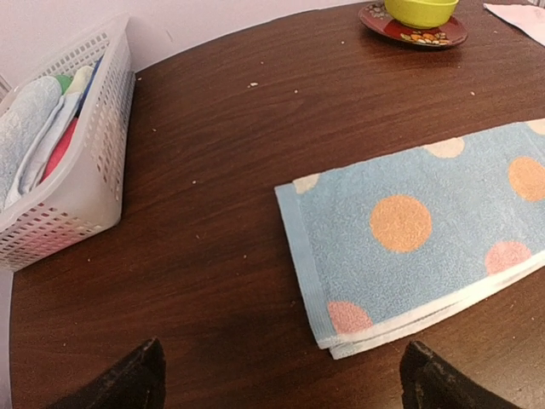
To fix the centring error on the towel @ (404, 238), should the camera be rotated left or right?
right

One statement says the yellow bowl @ (413, 13) is right of the image centre; another says it is left. Which should be rejected, the second or the first?
the second

Would cropping away the left half of this picture keep the towel @ (404, 238) in view?
yes

